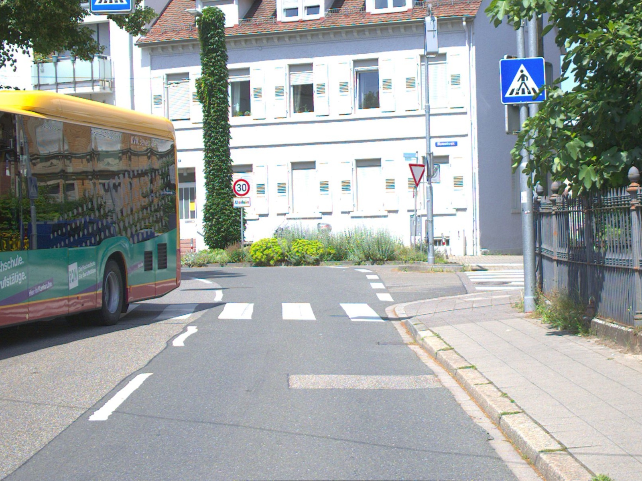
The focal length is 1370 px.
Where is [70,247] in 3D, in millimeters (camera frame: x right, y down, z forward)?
(-3178, 85, 17454)

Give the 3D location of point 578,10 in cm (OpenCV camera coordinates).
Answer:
(258, -230, 1376)

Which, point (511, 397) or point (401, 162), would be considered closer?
point (511, 397)

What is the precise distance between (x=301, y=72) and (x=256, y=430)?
4194 cm

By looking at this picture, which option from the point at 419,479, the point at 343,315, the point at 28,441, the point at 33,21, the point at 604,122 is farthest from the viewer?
the point at 33,21

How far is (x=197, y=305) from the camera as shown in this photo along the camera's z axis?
2365 centimetres

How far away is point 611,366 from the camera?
12159 mm

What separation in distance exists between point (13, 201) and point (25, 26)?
12.7m

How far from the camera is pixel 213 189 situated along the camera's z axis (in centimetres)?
5238

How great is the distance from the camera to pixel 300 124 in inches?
2005

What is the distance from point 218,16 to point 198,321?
2780 cm

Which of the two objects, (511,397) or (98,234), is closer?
(511,397)

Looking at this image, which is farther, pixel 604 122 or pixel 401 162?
pixel 401 162

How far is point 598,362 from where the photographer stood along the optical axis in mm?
12563

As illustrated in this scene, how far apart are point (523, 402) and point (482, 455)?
176 cm

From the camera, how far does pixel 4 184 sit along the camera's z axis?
19.7 metres

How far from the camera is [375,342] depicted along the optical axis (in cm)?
1742

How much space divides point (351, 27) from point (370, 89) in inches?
92.7

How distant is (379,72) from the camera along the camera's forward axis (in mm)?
50319

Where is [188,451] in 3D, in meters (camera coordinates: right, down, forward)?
(-0.85, 1.34, 8.82)

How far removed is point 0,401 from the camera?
36.9 ft

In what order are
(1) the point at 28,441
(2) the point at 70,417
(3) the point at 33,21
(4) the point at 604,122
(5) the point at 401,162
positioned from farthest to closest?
1. (5) the point at 401,162
2. (3) the point at 33,21
3. (4) the point at 604,122
4. (2) the point at 70,417
5. (1) the point at 28,441

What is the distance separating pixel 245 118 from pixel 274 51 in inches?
109
